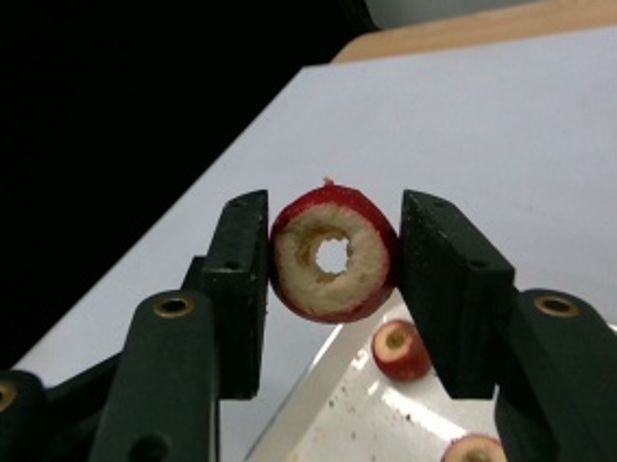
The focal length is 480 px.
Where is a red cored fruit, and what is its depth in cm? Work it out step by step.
Pixel: (334, 297)
Opposite edges: (333, 184), (333, 321)
Apparent span = 321 - 184 = 137 px
Real span ~ 2.6 cm
Distance from the camera = focal length * real span / apparent span = 480 * 2.6 / 137 = 9.1 cm
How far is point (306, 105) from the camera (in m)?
0.547
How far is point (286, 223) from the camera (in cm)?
9.1
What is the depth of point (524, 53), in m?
0.373
